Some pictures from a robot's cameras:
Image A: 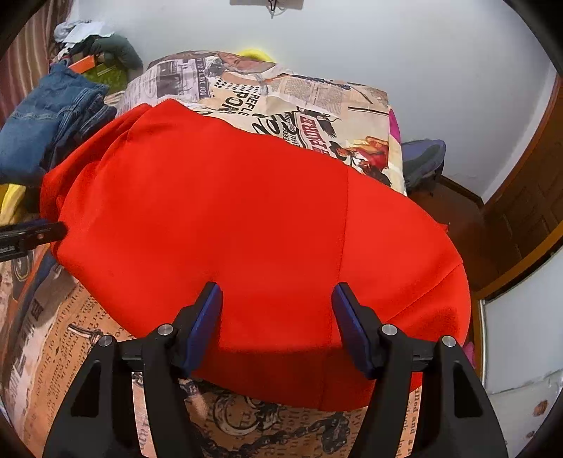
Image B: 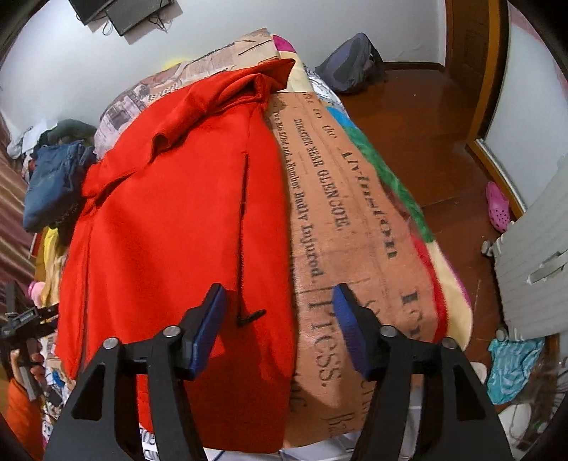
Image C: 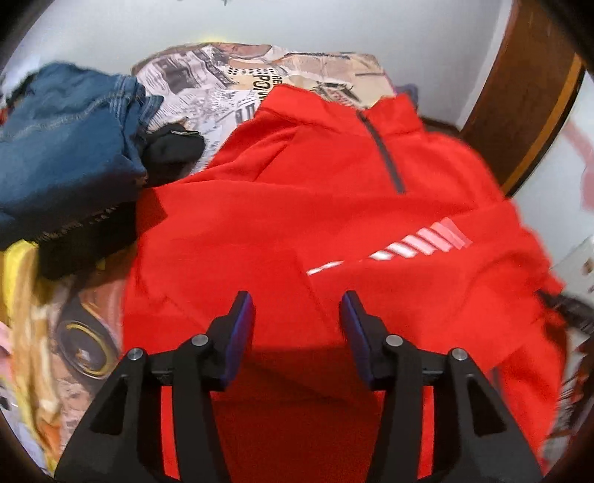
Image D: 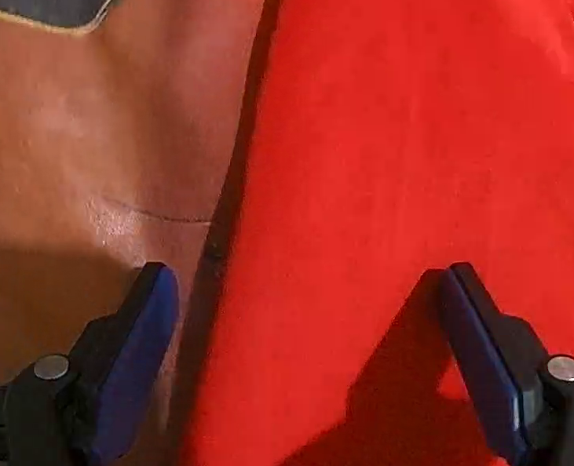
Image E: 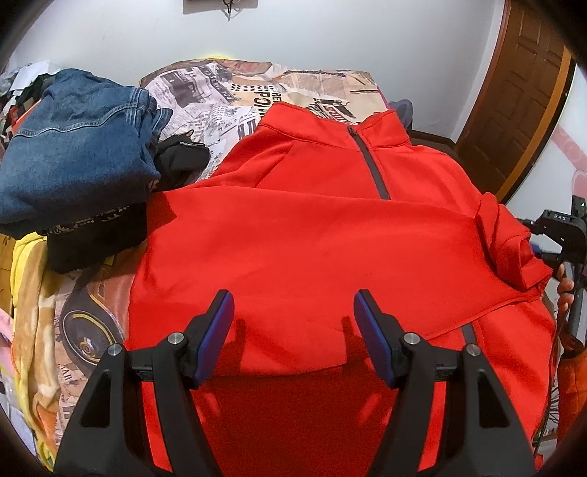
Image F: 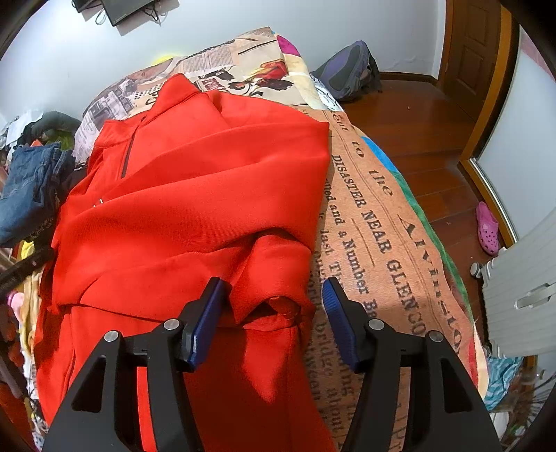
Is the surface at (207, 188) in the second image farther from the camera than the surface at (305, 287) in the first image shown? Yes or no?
Yes

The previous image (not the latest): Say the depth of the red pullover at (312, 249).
19.4 centimeters

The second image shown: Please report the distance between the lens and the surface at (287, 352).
10.9 centimeters

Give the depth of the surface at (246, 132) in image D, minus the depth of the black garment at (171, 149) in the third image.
-9.3 centimeters

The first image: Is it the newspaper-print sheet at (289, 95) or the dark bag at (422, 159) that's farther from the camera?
The dark bag

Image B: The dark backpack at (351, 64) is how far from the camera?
95.9 centimeters

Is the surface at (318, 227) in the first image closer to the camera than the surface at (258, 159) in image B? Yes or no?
Yes

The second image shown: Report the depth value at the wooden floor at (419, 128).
87.9 centimeters

